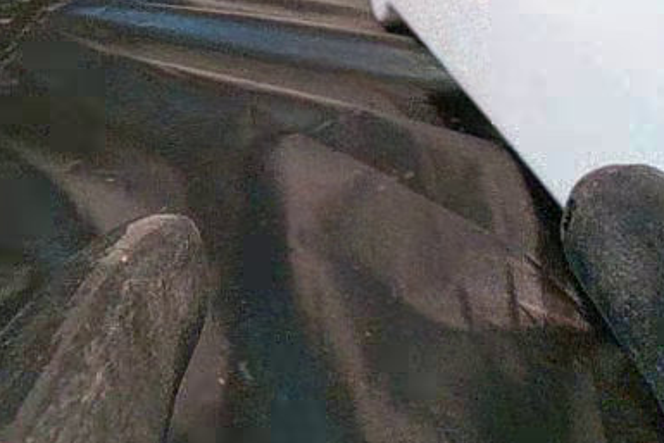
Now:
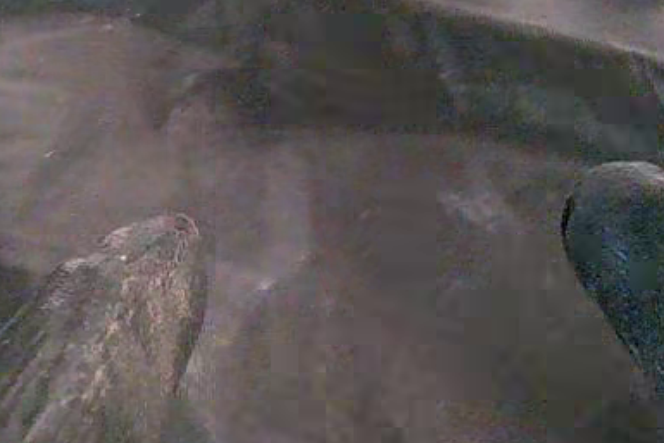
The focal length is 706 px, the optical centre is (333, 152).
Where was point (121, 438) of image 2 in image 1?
on the gripper
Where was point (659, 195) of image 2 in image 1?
on the gripper
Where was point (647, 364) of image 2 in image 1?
on the gripper
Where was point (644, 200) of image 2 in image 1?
on the gripper
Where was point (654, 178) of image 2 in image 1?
on the gripper
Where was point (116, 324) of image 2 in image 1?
on the gripper
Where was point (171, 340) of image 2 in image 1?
on the gripper
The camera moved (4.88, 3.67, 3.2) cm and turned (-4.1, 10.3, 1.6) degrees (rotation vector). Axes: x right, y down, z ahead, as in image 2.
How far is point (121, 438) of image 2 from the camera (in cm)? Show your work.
In image 1: it moves with the camera, so can't triangulate
Depth ≈ 6.9 cm
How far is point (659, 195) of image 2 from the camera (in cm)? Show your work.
In image 1: it moves with the camera, so can't triangulate
Depth ≈ 8.7 cm
